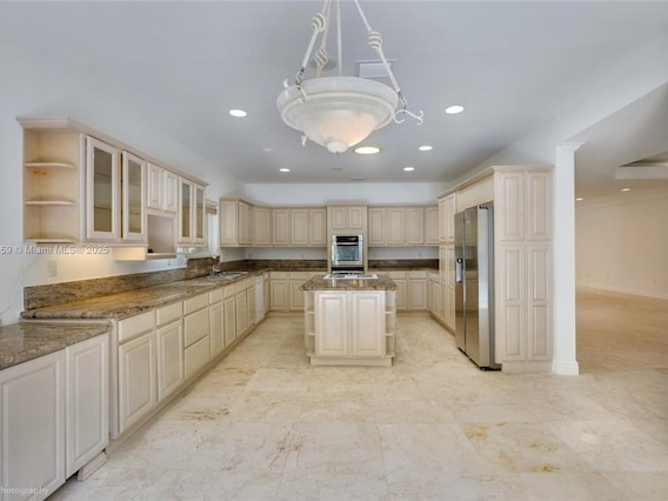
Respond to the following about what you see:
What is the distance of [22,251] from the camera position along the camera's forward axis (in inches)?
87.7

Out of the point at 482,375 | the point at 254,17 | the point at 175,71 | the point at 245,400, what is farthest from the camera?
the point at 482,375

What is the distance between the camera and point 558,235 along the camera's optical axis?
348 cm

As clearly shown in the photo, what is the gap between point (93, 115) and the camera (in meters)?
2.83

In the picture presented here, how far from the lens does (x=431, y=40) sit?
2157mm

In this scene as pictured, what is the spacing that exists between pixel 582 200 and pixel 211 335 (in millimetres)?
9923

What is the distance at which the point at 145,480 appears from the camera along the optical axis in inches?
77.0

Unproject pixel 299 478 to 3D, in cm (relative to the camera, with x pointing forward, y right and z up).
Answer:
(196, -20, -131)

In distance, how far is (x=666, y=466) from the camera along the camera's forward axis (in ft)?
6.68

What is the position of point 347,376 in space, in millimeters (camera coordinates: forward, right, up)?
(3488, 137, -1292)

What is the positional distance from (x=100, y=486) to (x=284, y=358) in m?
2.29

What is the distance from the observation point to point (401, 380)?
11.1 feet

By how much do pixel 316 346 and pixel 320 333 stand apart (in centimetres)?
15

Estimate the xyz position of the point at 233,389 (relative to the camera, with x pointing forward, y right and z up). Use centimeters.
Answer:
(319, -94, -130)

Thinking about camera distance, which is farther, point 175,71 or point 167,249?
point 167,249

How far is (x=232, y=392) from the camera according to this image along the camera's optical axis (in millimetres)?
3134

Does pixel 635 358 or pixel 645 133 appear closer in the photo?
pixel 645 133

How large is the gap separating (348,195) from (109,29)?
5210 mm

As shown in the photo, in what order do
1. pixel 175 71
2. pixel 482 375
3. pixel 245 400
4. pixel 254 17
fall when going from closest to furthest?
pixel 254 17 < pixel 175 71 < pixel 245 400 < pixel 482 375

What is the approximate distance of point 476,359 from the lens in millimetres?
3744

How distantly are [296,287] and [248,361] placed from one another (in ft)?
8.51

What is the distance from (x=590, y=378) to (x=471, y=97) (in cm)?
294
